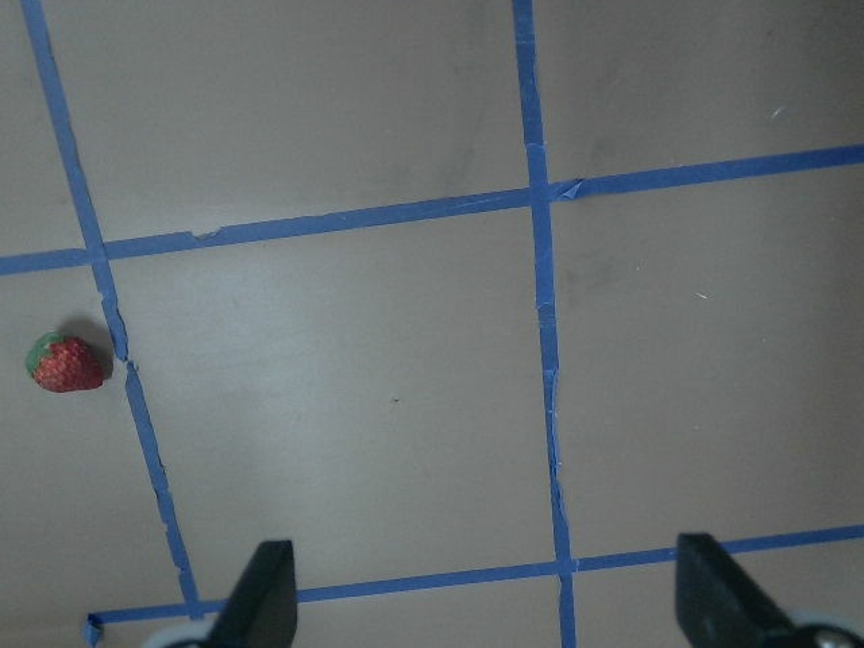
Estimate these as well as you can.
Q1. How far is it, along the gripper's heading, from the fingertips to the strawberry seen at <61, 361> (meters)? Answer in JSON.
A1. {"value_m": 0.169}

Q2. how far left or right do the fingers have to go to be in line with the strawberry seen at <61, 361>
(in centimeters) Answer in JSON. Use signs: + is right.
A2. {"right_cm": -21.0}

